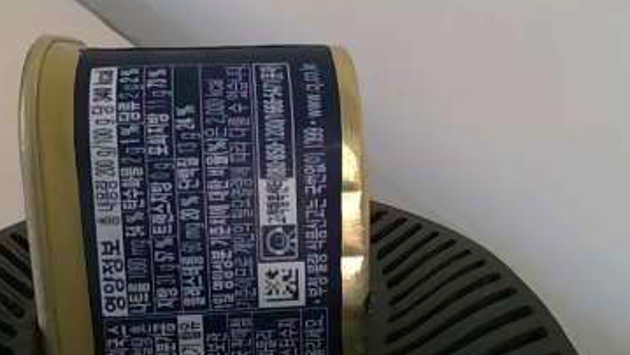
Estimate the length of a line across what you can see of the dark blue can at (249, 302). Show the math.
Actual size ≈ 4.2 cm
Edge pixels: (45, 322), (365, 292)
Apparent size = √((365 - 45)² + (322 - 292)²) = 321 px
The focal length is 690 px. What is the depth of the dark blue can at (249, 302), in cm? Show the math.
Distance = focal length · actual size / apparent size = 690 · 4.2 / 321 = 9.0 cm
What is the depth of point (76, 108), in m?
0.09
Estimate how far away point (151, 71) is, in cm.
8.9
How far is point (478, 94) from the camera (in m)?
0.36
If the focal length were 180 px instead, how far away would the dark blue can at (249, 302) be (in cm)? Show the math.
Distance = focal length · actual size / apparent size = 180 · 4.2 / 321 = 2.4 cm
